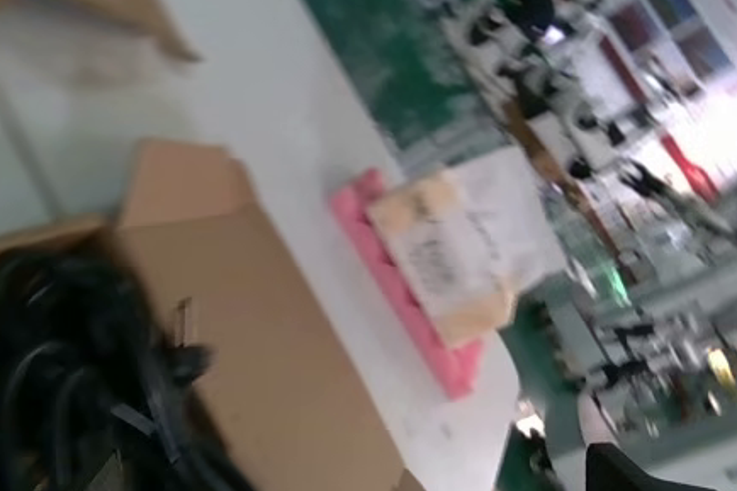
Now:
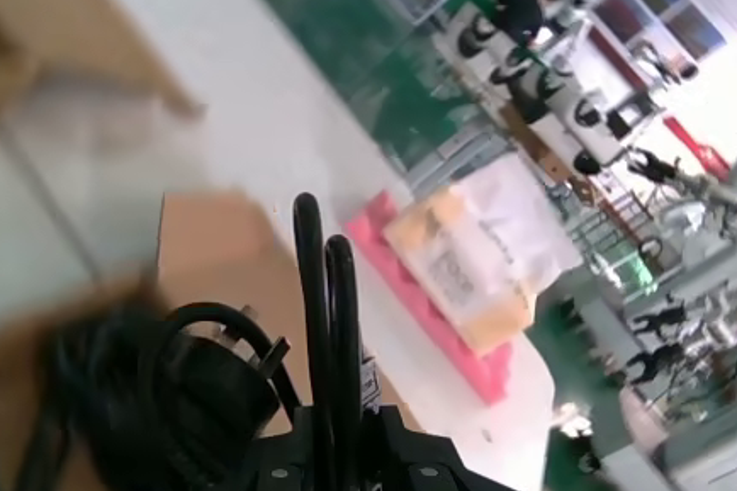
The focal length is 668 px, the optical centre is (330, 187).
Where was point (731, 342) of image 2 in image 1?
[694, 362]
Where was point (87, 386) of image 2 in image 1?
[24, 334]
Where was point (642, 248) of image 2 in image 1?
[620, 259]
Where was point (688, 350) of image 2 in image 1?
[650, 365]
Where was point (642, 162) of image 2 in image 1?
[634, 174]
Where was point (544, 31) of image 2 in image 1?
[553, 30]
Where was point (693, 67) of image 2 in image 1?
[697, 86]
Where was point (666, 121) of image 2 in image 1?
[662, 137]
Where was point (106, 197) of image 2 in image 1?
[79, 135]
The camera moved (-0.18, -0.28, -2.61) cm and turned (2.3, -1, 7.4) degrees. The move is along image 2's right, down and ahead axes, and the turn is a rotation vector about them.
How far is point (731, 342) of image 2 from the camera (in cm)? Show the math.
Match in image 1: (694, 362)
Lens distortion: small
Without the rotation = (694, 362) rotated by (-2.3, 1, -7.4) degrees = (735, 342)
Shift in x = 735 - 731 = 4 px, too small to triangulate
Estimated depth ≈ 232.0 cm
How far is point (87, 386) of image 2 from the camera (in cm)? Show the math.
Match in image 1: (24, 334)
Lens distortion: small
Without the rotation = (24, 334) rotated by (-2.3, 1, -7.4) degrees = (58, 399)
Shift in x = 58 - 87 = -29 px
Pixels from centre = 58 - 330 = -272 px
Depth = (focal length × move right - pixels from centre × move ahead) / shift = (668 × (-0.18) - (-272) × (-2.61)) / (-29) = (-120.24 - 709.92) / (-29) = -830.16 / (-29) = 28.6 cm
